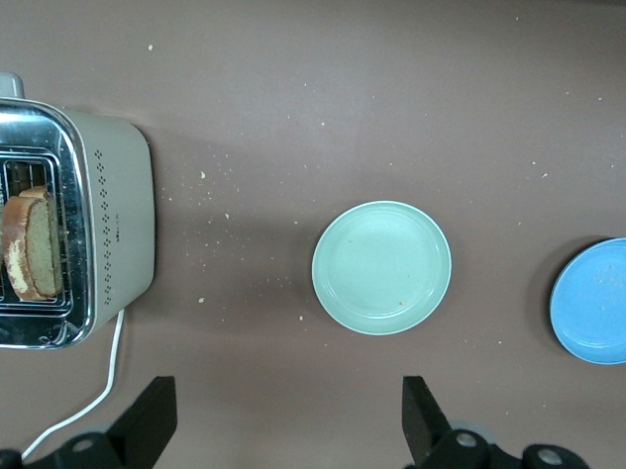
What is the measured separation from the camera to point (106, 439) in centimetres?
10.6

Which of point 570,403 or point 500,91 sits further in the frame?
point 570,403

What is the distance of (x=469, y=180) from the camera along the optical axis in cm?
54.6

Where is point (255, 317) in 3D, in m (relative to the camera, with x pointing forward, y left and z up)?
(0.582, 0.088, -0.126)

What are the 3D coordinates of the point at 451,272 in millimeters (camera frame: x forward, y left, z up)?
(572, -207, -57)

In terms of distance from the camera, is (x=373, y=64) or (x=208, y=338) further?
(x=208, y=338)

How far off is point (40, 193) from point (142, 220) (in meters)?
0.14

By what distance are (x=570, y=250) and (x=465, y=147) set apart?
0.23 metres

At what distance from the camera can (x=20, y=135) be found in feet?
1.15

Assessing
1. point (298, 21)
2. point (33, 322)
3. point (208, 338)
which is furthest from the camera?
point (208, 338)

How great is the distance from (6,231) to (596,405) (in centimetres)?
83.3

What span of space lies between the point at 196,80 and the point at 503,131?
42.7cm

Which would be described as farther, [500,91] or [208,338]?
[208,338]

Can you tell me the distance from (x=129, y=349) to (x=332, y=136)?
0.45m

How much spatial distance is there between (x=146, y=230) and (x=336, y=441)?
1.476ft

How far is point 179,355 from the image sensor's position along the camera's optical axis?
1.945ft

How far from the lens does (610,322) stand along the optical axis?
1.921 feet

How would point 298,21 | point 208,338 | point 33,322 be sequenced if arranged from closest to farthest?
1. point 33,322
2. point 298,21
3. point 208,338

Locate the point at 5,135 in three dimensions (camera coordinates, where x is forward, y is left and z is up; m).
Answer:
(0.350, 0.280, 0.091)

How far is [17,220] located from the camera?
33.0cm

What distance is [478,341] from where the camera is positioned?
0.59 metres

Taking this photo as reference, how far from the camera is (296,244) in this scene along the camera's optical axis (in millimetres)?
561

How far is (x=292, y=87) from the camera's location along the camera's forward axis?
52.0cm
